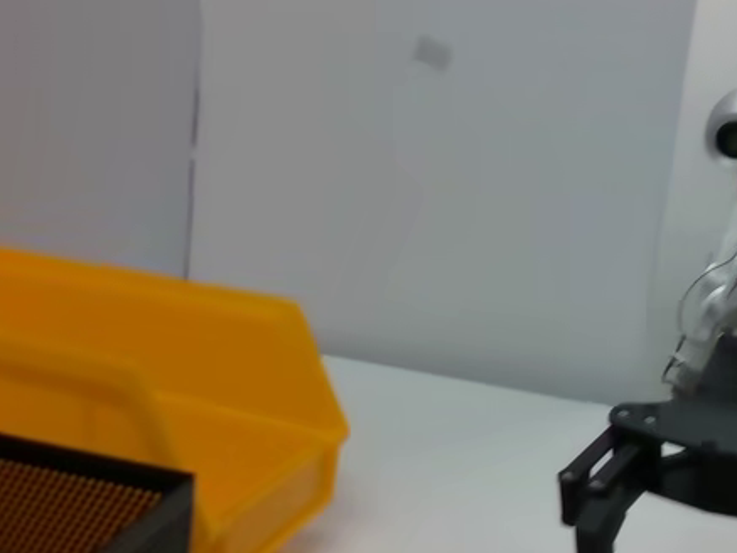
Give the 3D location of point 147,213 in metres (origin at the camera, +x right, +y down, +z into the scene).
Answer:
(-0.179, -0.051, 0.845)

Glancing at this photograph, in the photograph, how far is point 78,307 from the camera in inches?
21.83

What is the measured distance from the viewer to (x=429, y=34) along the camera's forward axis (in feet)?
2.777

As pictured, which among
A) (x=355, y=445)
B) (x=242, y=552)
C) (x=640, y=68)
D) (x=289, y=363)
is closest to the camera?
(x=242, y=552)

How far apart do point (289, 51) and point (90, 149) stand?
0.210m

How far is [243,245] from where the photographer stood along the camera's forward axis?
36.06 inches

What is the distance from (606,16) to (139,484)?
0.615m

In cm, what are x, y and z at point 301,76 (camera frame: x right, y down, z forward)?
(-5.7, -17.0, 87.7)

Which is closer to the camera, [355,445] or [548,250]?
[355,445]

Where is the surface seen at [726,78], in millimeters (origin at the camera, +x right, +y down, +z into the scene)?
(893, -496, 2547)

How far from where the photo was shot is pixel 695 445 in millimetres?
370

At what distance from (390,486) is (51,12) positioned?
37.1 centimetres

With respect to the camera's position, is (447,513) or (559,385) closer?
(447,513)

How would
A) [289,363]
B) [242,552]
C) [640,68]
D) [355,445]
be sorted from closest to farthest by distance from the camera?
[242,552]
[289,363]
[355,445]
[640,68]

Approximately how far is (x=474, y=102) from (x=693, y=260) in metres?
1.941

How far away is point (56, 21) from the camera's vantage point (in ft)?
2.237

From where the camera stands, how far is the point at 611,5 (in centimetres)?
81.0

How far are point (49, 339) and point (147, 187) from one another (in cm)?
29.6

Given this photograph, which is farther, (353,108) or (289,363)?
(353,108)

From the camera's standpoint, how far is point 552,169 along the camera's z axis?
841mm

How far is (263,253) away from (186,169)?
99mm

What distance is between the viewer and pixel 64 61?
0.698 meters

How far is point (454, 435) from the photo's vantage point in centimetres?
71.1
